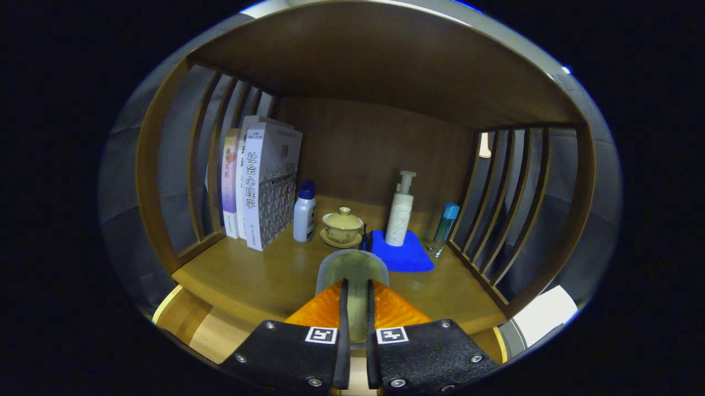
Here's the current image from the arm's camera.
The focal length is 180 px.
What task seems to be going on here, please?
Handling items on a wooden shelf.
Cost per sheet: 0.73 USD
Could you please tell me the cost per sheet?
The cost per sheet is 0.73 USD.
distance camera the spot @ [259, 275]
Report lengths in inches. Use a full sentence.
The distance from the camera to the spot @ [259, 275] comes out to 8.9 in.
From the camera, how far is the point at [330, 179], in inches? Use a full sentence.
The distance from the camera to the point at [330, 179] comes out to 16.8 in.
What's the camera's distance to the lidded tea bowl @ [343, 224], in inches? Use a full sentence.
Along the camera's viewing axis, the lidded tea bowl @ [343, 224] is 13.1 in out.
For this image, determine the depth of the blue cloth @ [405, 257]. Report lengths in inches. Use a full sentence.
From where the picture was taken, the blue cloth @ [405, 257] is about 12.7 in away.
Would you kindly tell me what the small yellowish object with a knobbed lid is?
It is a lidded tea bowl.
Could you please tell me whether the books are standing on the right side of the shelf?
No, they're on the left side.
